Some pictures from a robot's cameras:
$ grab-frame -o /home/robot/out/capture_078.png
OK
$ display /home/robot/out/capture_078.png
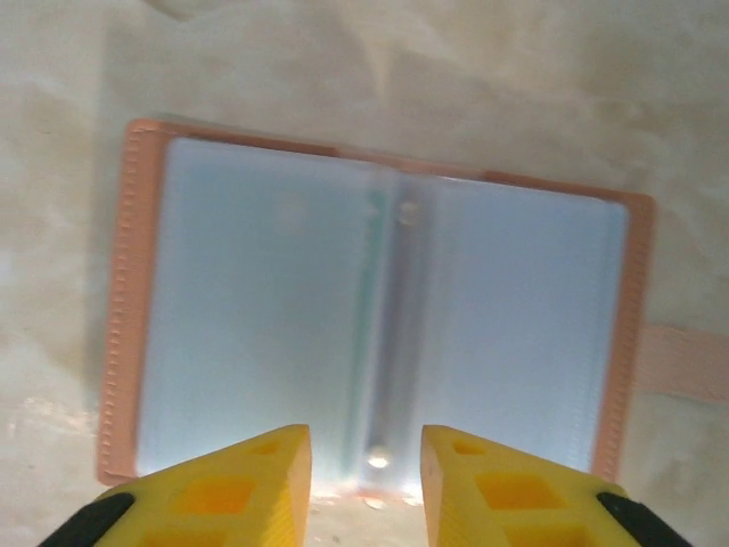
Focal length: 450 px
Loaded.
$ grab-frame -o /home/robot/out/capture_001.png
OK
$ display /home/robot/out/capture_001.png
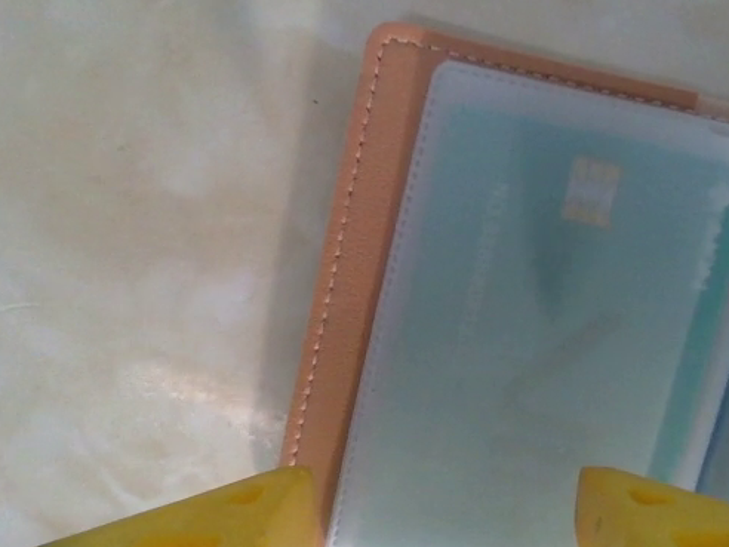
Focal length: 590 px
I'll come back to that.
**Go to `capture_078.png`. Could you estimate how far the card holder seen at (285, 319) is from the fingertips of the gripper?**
Roughly 4.7 cm.

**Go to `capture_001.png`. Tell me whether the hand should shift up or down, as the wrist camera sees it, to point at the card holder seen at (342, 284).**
Up.

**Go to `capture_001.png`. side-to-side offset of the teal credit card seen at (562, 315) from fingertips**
Right by 2.0 cm.

